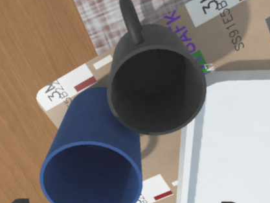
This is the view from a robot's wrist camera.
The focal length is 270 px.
The distance from the camera to the mug at (153, 78) is 298 millimeters.
Taking depth into account, the tray at (256, 145) and the mug at (153, 78) are 158 millimeters apart.
The distance from the camera to the tray at (256, 145) comes out to 341 millimeters.
For pixel (40, 17) versus pixel (263, 136), closer to the camera is pixel (263, 136).
Going straight from pixel (40, 17) to pixel (46, 109) covers 730 millimeters.
Relative to the camera, pixel (3, 100) sits at a depth of 1077 millimeters.
From the lens, pixel (187, 153) is about 314 millimeters away.
